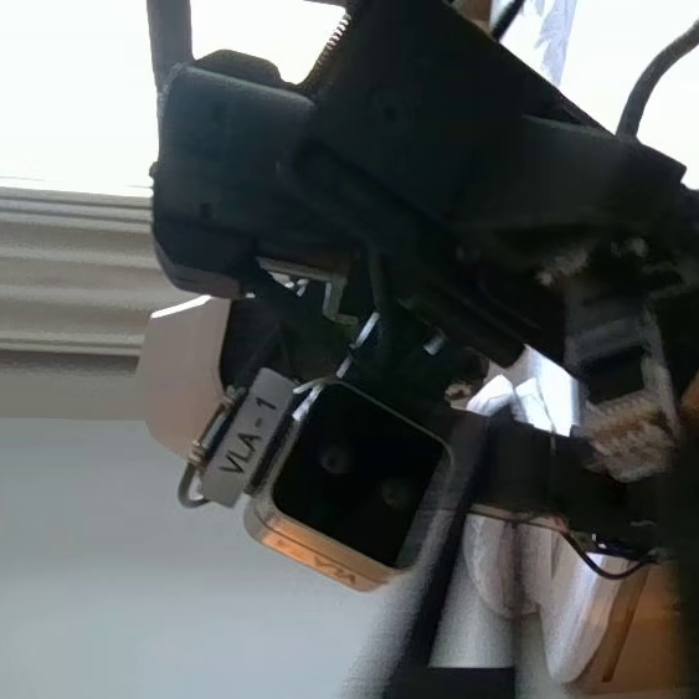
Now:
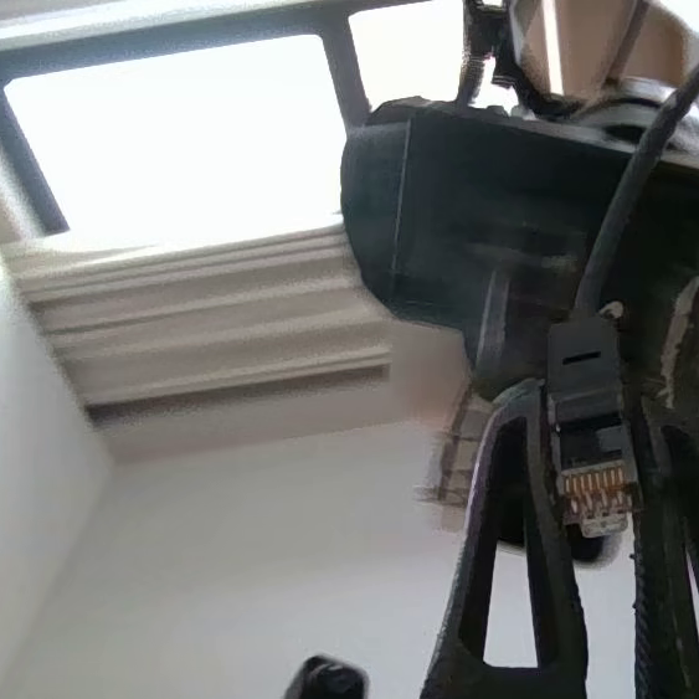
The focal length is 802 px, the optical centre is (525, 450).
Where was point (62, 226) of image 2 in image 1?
out of view
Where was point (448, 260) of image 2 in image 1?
moved
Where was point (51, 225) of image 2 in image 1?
out of view
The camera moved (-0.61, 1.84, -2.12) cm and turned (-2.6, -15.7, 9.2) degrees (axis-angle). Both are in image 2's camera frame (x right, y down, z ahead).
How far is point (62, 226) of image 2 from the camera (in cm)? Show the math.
Match in image 1: out of view, so can't triangulate
Estimated depth ≈ 293.7 cm
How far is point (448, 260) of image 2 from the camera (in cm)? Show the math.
Match in image 1: it moved, so can't triangulate
Estimated depth ≈ 20.0 cm
